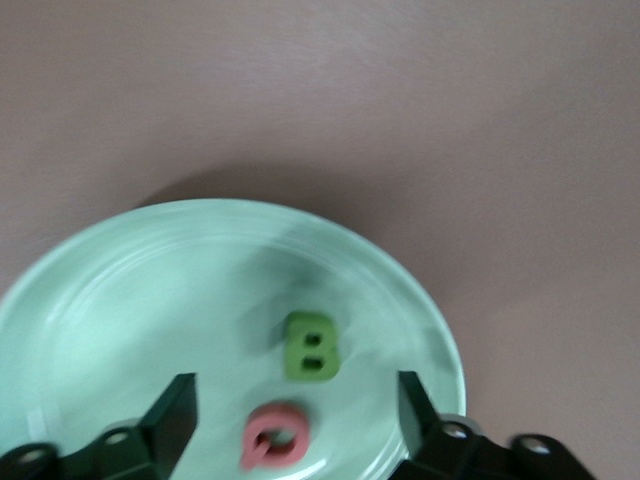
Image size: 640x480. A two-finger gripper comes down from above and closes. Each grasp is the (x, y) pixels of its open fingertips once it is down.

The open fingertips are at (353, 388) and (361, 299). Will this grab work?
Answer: No

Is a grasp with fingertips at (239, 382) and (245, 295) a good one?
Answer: No

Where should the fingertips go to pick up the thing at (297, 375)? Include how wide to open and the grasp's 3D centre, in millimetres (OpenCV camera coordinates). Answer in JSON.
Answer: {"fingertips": [[269, 344], [354, 353]], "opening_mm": 39, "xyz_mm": [-4, 48, 174]}

